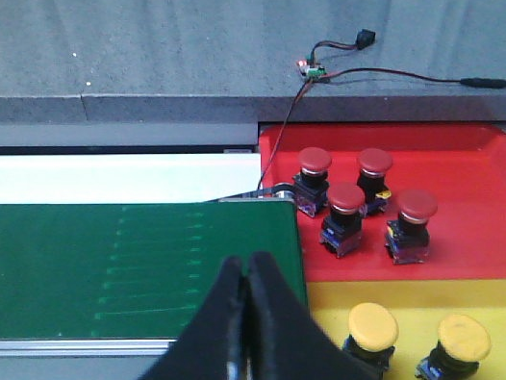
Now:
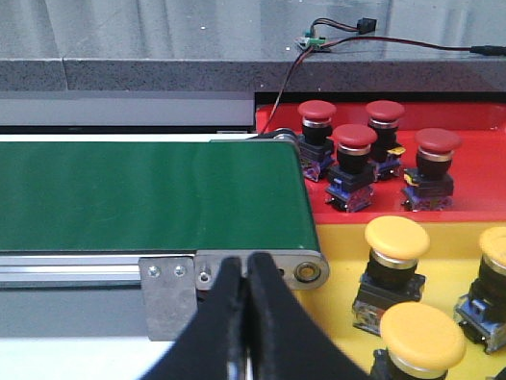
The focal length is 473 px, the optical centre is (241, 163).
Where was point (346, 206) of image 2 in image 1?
[337, 251]
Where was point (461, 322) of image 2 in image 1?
[420, 375]
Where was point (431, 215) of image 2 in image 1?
[407, 271]
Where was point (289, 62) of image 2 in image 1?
[290, 96]
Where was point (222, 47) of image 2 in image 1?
[228, 74]
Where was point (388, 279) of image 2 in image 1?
[363, 355]
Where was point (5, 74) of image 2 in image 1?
[28, 108]
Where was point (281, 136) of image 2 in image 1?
[282, 193]
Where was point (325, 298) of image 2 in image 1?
hidden
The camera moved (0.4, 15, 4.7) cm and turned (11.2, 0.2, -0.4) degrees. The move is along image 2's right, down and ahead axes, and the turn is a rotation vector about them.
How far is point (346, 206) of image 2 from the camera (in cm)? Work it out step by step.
In image 1: (337, 251)
Lens distortion: small
With the camera's turn undone = (337, 251) rotated by (-11.2, -0.2, 0.4) degrees = (340, 352)
Disparity in y = 352 − 206 = 146 px
Pixels from centre = 352 − 163 = 189 px
Depth = (focal length × move down − pixels from centre × move ahead) / disparity = (473 × 15 − 189 × 4.7) / 146 = (7095 − 888.3) / 146 = 6206.7 / 146 = 42.5 cm
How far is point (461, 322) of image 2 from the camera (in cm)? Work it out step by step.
In image 1: (420, 375)
Lens distortion: small
With the camera's turn undone = (420, 375) rotated by (-11.2, -0.2, 0.4) degrees = (437, 499)
Disparity in y = 499 − 322 = 177 px
Pixels from centre = 499 − 163 = 336 px
Depth = (focal length × move down − pixels from centre × move ahead) / disparity = (473 × 15 − 336 × 4.7) / 177 = (7095 − 1579.2) / 177 = 5515.8 / 177 = 31.2 cm
